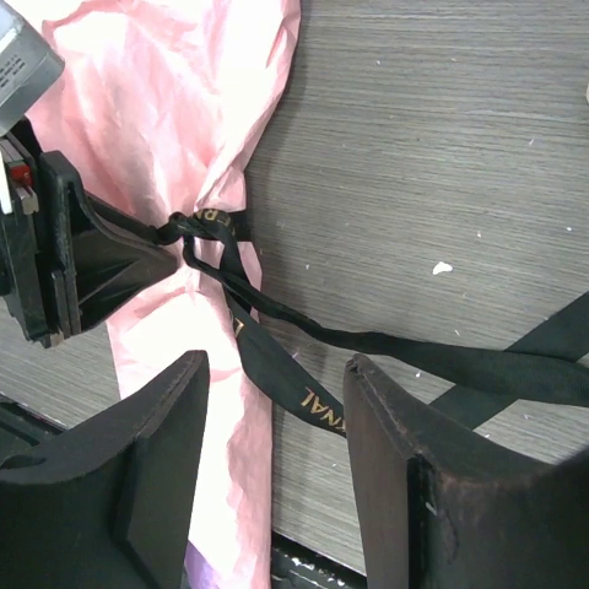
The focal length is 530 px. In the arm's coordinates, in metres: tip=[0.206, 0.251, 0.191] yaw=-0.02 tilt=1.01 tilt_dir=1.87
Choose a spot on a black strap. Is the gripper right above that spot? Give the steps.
Black strap: at (512, 374)
Where the gripper would land: (410, 348)
Error right in the image ≈ 0.054 m
Error up in the image ≈ -0.013 m
Image right, in the arm's axes = (cos(yaw), sin(yaw)) = (cos(-0.02), sin(-0.02)) = (1.000, -0.020)
Image up, in the arm's axes = (-sin(yaw), cos(yaw)) = (0.020, 1.000)
Move = error right · image right + error up · image up = 0.054 · (1.000, -0.020) + (-0.013) · (0.020, 1.000) = (0.054, -0.014) m
Target = tip + move = (0.206, 0.251) + (0.054, -0.014) = (0.260, 0.237) m
Length of the move = √(0.054² + (-0.014)²) = 0.056 m
Lined up (within 0.02 m)? 0.056 ≥ 0.02, so no
